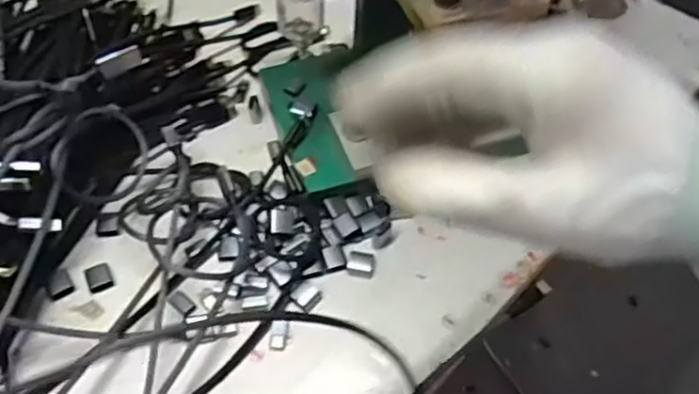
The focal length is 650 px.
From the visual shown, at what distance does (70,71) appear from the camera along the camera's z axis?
1.377 ft

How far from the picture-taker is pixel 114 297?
372mm

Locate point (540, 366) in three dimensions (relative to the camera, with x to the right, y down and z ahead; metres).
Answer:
(0.344, 0.306, 1.178)

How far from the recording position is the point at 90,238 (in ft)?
1.283

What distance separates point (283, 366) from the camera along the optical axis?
13.72 inches

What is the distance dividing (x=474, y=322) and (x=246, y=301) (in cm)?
13.1

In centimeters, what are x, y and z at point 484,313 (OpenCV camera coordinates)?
(7.8, 6.7, 37.4)

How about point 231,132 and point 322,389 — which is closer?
point 322,389

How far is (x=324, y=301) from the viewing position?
37.3 cm

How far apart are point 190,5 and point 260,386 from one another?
1.096 ft

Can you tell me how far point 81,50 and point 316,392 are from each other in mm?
277

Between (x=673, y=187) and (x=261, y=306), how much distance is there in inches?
9.36

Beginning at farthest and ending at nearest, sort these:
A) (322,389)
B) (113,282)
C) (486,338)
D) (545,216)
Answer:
(486,338) > (113,282) > (322,389) > (545,216)

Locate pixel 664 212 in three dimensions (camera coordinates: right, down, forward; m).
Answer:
(0.091, 0.004, 0.191)

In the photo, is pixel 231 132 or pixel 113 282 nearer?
pixel 113 282

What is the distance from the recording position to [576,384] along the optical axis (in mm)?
1145

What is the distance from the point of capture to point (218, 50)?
49.0cm

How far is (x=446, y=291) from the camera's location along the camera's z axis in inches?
15.02

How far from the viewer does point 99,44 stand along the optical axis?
0.446 m

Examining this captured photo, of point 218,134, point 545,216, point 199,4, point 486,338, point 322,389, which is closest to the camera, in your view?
point 545,216

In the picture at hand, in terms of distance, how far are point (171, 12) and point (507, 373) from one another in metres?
0.883

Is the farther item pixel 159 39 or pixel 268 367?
pixel 159 39

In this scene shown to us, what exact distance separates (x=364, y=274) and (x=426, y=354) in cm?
6.0
